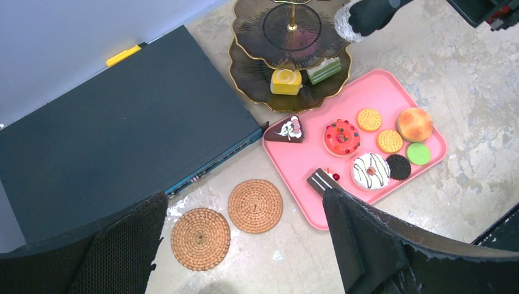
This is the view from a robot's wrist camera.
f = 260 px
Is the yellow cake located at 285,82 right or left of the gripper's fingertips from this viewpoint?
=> Right.
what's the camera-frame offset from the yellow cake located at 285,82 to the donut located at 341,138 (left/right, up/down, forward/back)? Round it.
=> 4 inches to the right / 4 inches down / 1 inch back.
